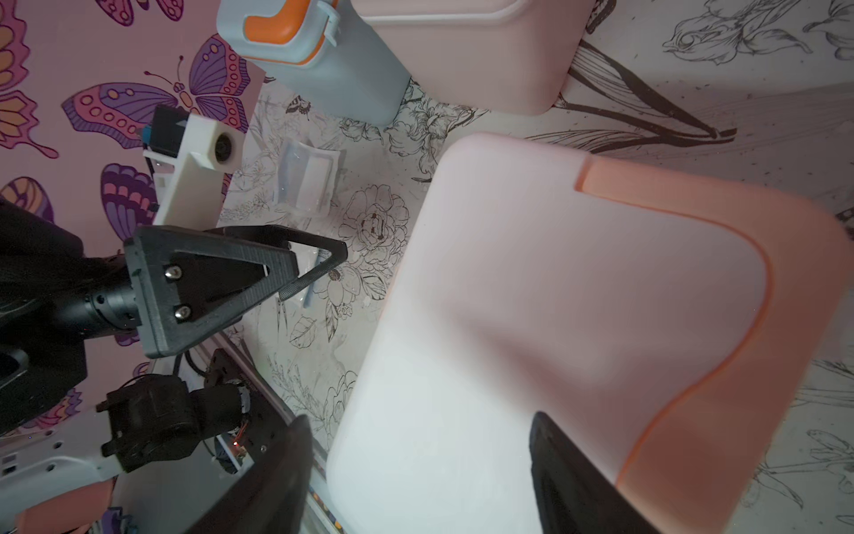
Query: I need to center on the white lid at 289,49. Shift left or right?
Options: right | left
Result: left
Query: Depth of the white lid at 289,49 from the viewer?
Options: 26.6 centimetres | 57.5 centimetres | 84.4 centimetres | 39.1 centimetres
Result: 26.6 centimetres
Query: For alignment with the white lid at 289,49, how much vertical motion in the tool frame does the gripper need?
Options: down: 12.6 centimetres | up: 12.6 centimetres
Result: up: 12.6 centimetres
